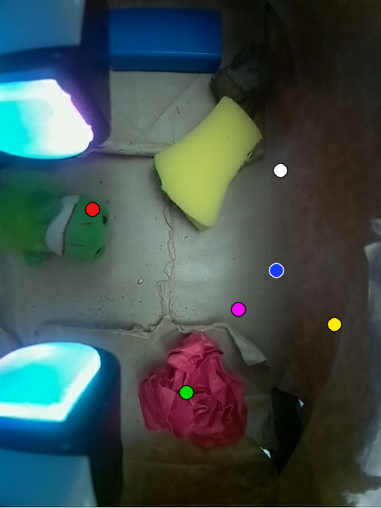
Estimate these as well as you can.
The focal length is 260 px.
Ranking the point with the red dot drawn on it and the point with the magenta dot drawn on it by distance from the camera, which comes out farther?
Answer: The point with the magenta dot drawn on it
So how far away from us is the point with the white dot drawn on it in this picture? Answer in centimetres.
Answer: Approximately 15.7 cm
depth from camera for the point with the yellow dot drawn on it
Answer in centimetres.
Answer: Approximately 12.6 cm
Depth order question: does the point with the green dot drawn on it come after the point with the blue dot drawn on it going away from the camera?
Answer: No
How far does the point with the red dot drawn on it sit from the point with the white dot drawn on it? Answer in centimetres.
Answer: Approximately 11.0 cm
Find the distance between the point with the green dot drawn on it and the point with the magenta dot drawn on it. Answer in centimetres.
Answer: Approximately 5.9 cm
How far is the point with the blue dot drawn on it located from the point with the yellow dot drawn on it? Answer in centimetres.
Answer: Approximately 4.6 cm
